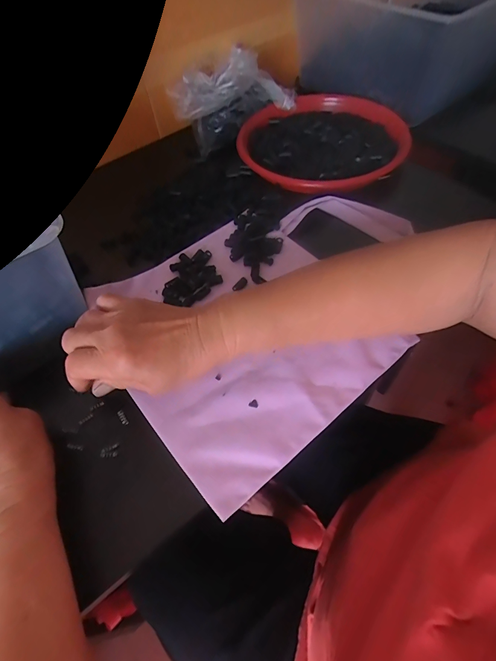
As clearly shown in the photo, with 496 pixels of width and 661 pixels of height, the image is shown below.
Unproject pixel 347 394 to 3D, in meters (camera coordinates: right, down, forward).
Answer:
(0.089, 0.057, 0.321)

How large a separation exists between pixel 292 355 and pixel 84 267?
0.285 metres

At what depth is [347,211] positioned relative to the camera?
441mm

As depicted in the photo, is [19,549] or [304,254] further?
[304,254]

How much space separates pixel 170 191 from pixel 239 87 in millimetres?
177

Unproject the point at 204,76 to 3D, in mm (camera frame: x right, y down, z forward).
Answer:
(-61, -353, 498)

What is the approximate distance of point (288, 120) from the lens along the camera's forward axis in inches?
21.71

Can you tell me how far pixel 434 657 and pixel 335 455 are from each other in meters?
0.355

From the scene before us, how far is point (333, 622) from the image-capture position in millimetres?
266

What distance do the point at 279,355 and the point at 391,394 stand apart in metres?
0.911

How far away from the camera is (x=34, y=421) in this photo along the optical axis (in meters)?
0.289

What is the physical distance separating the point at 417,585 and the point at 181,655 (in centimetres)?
34.5

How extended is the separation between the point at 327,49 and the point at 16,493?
696mm

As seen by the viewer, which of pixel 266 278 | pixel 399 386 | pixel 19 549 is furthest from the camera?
pixel 399 386

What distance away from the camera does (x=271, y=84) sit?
55.3 cm

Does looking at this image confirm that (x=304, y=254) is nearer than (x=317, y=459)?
Yes

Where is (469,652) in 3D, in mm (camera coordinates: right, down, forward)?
(103, 150, 166)

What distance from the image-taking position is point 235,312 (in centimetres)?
29.0

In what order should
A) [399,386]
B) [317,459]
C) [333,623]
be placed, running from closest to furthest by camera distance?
[333,623], [317,459], [399,386]

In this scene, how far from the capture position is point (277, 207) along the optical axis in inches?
18.09

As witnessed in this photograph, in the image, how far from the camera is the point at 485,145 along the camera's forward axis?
72.4 centimetres

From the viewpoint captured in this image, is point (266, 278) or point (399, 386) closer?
point (266, 278)

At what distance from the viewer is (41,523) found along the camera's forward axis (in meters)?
0.247
